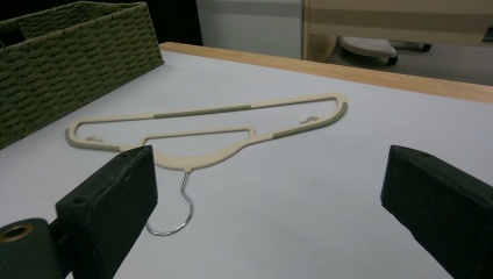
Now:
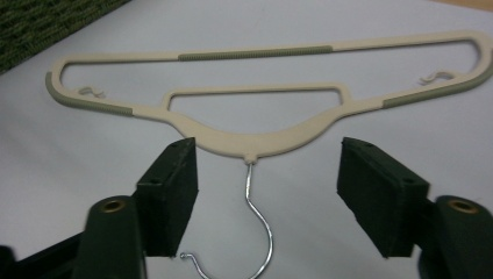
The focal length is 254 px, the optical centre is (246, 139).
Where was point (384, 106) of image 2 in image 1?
[273, 137]
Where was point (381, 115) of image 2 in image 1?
[273, 142]
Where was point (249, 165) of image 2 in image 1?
[186, 173]
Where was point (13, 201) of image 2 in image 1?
[38, 202]
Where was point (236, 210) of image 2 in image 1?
[174, 197]
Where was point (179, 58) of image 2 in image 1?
[154, 117]
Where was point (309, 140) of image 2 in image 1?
[225, 157]
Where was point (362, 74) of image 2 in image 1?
[266, 120]
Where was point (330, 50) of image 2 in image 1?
[250, 107]
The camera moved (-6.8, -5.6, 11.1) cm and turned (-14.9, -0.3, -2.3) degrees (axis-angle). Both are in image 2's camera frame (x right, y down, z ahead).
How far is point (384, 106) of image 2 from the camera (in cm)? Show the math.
Match in image 1: (273, 137)
Lens distortion: small
Without the rotation = (273, 137) rotated by (14.9, 0.3, 2.3) degrees = (277, 70)
Shift in x = 277 - 384 = -107 px
Pixels from centre = 277 - 246 = 31 px
Depth = (focal length · move right - pixels from centre · move ahead) / shift = (254 · (-6.8) - 31 · 11.1) / (-107) = (-1727.2 - 344.1) / (-107) = -2071.3 / (-107) = 19.4 cm
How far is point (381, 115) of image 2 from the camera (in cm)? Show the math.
Match in image 1: (273, 142)
Lens distortion: small
Without the rotation = (273, 142) rotated by (14.9, 0.3, 2.3) degrees = (276, 76)
Shift in x = 276 - 381 = -105 px
Pixels from centre = 276 - 246 = 30 px
Depth = (focal length · move right - pixels from centre · move ahead) / shift = (254 · (-6.8) - 30 · 11.1) / (-105) = (-1727.2 - 333) / (-105) = -2060.2 / (-105) = 19.6 cm
